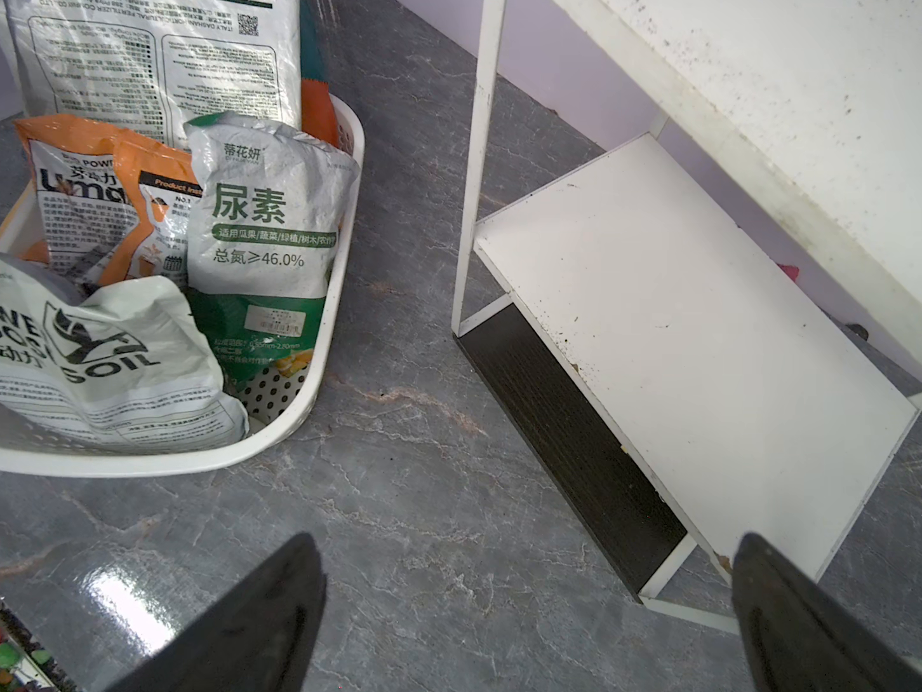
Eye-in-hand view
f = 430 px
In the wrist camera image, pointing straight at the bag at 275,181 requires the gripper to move up.
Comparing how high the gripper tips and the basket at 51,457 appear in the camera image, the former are lower.
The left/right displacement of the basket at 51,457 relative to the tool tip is 300 millimeters to the left.
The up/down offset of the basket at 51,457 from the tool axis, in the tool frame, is 106 millimeters down.
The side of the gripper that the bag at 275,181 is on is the left.
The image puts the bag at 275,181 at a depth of 300 millimeters.
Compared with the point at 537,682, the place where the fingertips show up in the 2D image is higher.
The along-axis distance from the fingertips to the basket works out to 140 millimeters.
